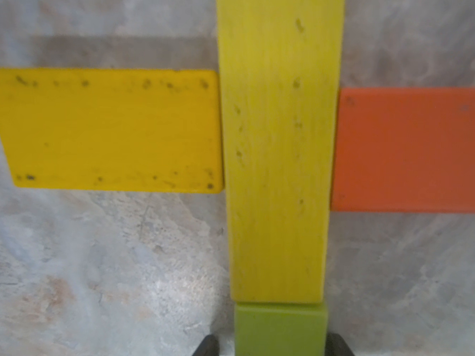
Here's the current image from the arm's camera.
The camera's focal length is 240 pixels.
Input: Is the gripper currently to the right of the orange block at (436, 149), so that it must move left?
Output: Nope
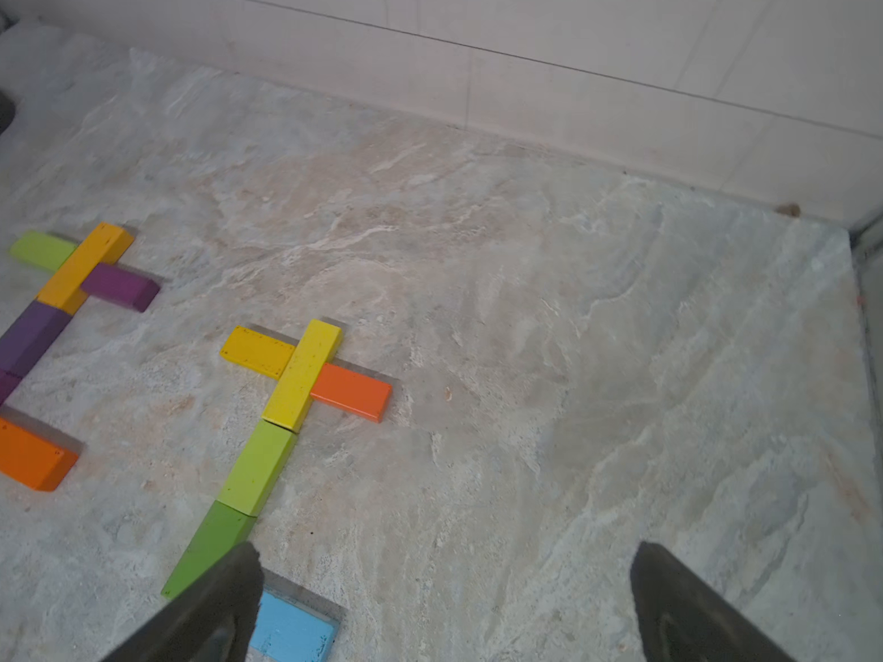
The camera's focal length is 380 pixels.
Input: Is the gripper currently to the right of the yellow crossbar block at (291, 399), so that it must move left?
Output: Yep
